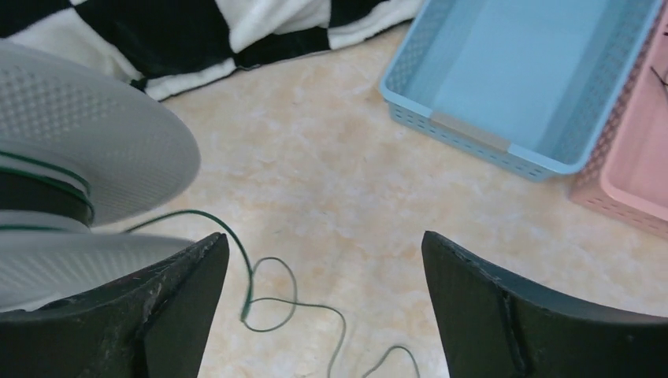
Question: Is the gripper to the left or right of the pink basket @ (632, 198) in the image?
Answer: Left.

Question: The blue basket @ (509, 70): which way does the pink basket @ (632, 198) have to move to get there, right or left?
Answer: Left.

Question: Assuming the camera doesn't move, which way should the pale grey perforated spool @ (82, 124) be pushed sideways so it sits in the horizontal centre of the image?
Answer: Right.

